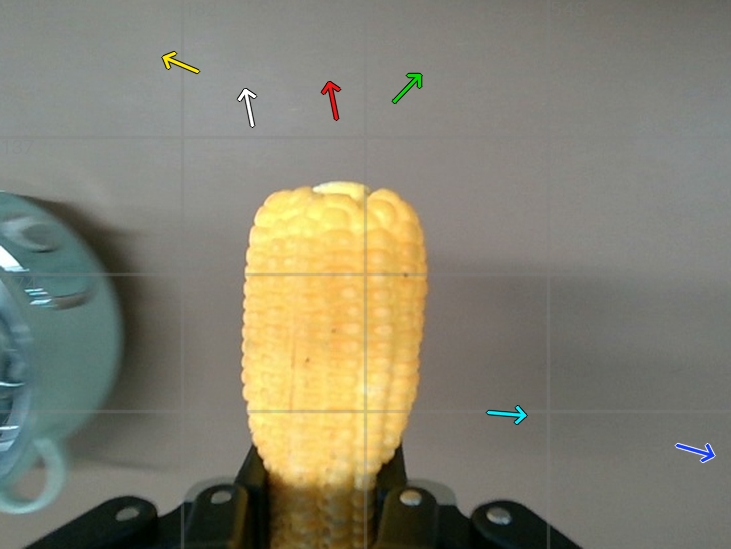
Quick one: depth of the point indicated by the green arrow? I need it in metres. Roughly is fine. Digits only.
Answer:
0.43
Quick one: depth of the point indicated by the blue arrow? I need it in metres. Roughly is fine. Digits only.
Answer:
0.48
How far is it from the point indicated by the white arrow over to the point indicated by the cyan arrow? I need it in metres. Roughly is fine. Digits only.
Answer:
0.39
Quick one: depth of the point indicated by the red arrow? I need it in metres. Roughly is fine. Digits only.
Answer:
0.44
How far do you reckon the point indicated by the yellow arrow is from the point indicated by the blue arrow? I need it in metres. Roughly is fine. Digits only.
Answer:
0.62
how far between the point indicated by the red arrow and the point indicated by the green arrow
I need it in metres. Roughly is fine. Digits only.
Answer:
0.08
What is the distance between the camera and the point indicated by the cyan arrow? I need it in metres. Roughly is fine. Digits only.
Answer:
0.48
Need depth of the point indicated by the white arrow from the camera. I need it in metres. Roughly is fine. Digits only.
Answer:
0.44
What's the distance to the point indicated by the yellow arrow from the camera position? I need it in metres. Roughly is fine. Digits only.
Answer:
0.44
